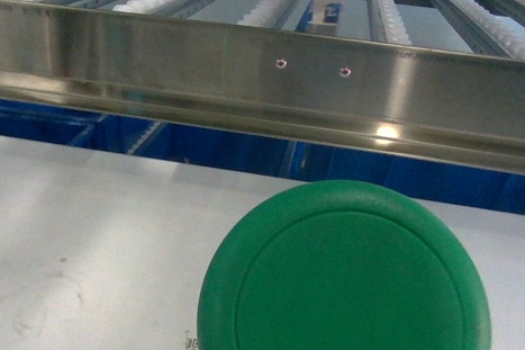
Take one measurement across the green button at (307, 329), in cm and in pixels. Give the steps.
Physical size ~ 4.1 cm
Edge pixels: (197, 329), (490, 329)
Size in the image = 490 - 197 = 293 px
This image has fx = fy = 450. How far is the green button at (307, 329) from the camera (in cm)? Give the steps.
Depth = focal length * physical size / size in the image = 450 * 4.1 / 293 = 6.3 cm
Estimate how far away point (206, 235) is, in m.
0.45
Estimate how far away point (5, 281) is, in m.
0.40
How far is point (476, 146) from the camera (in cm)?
40.8
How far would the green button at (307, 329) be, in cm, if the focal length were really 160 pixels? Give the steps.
Depth = focal length * physical size / size in the image = 160 * 4.1 / 293 = 2.2 cm
